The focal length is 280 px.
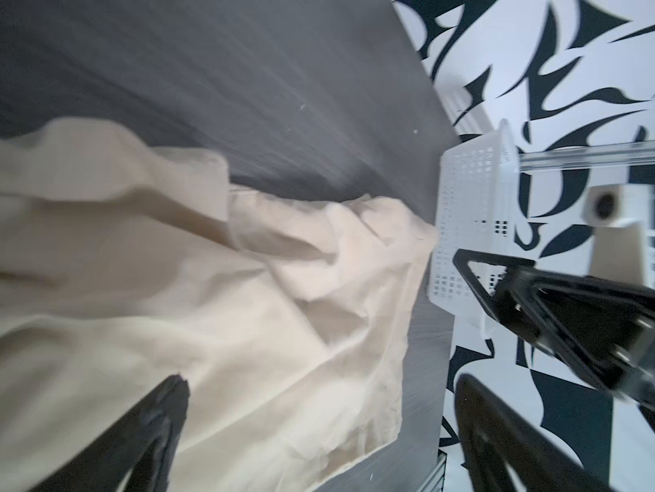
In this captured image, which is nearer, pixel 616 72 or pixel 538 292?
pixel 538 292

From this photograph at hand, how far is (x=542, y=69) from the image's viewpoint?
0.477m

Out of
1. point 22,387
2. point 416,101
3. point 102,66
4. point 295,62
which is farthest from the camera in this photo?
point 416,101

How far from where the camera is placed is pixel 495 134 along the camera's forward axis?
1.536 feet

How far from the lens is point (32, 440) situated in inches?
3.74

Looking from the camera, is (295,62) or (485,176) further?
(485,176)

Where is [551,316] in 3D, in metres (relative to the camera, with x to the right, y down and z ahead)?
(0.142, 0.042, 0.184)

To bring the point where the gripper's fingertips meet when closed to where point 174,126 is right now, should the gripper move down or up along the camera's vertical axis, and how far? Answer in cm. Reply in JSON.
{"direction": "up", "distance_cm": 11.8}

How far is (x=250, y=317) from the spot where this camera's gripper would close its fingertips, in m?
0.080

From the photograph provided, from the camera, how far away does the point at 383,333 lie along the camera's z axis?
37.1 centimetres

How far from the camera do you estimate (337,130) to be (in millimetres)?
294

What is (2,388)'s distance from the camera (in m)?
0.092

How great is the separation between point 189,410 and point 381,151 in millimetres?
337

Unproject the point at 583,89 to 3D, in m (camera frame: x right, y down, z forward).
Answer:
(0.457, -0.262, 0.506)

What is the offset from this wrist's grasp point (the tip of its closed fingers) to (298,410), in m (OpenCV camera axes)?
(-0.021, 0.087, 0.149)

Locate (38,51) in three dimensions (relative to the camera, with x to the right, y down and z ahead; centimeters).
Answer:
(-13.4, -8.4, 11.8)

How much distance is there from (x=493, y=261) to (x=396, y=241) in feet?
0.343

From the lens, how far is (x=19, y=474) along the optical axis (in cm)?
9.3

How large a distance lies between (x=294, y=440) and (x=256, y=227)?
177mm

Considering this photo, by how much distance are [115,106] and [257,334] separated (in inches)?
5.73

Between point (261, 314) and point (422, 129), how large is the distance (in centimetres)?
43.4

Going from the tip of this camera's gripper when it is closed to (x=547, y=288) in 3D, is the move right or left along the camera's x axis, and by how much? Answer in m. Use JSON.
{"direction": "right", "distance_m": 0.148}

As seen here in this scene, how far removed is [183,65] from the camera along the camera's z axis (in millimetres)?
167

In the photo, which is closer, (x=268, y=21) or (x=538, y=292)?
(x=538, y=292)

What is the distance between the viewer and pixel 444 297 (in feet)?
1.669

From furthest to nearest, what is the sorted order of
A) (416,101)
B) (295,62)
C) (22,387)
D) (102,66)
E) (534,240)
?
(534,240) > (416,101) > (295,62) > (102,66) > (22,387)

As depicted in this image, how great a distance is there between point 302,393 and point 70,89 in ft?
0.833
